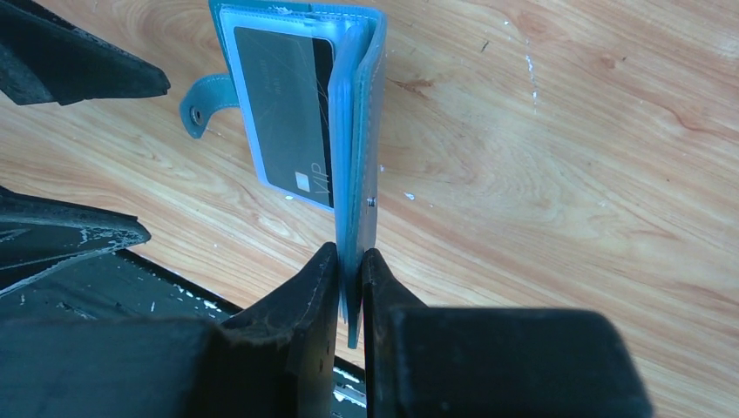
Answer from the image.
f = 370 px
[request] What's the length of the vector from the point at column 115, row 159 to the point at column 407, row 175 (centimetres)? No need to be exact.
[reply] 22 centimetres.
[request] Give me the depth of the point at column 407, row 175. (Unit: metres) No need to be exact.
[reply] 0.25 metres.
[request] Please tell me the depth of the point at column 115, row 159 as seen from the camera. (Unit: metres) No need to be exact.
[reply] 0.28 metres.
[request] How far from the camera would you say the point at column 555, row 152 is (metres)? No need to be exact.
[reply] 0.23 metres.
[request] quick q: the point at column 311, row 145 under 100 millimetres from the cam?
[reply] No.
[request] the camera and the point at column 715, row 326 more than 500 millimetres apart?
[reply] No.
